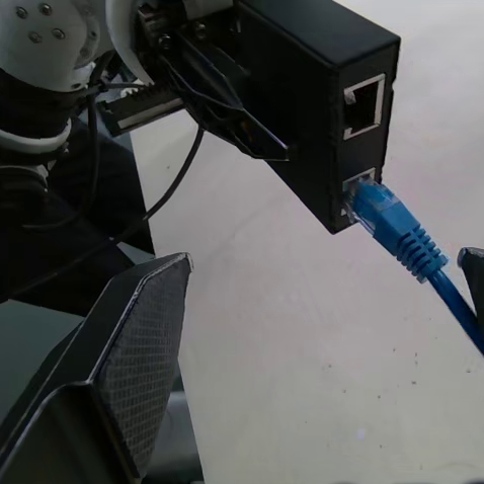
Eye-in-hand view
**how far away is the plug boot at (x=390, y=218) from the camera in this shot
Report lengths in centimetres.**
10.9

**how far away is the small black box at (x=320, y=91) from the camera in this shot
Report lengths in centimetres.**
9.8

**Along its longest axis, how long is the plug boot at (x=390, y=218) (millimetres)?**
35

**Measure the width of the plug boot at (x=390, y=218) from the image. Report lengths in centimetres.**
1.2

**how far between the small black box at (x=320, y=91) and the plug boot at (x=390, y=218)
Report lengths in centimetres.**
3.8

